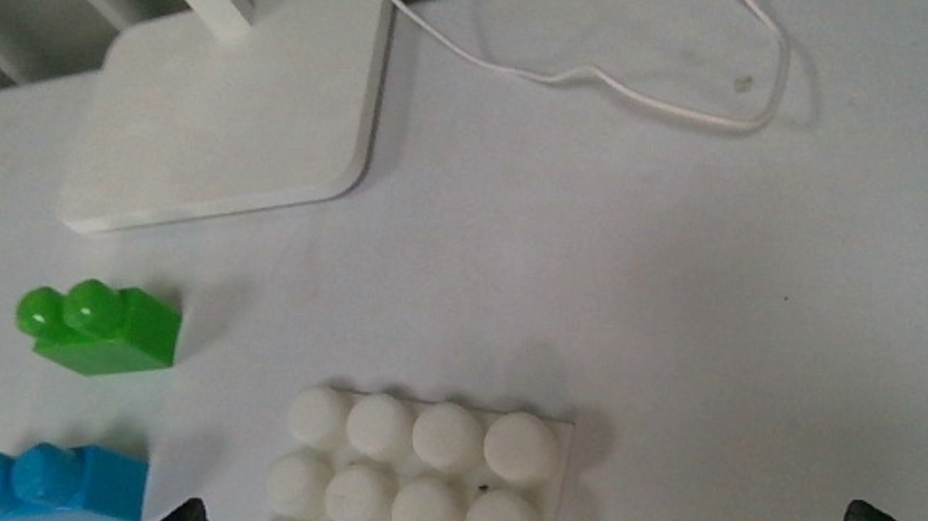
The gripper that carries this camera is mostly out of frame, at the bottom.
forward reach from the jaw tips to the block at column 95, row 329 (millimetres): 248
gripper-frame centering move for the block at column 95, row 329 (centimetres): 18 to the left; 11 down
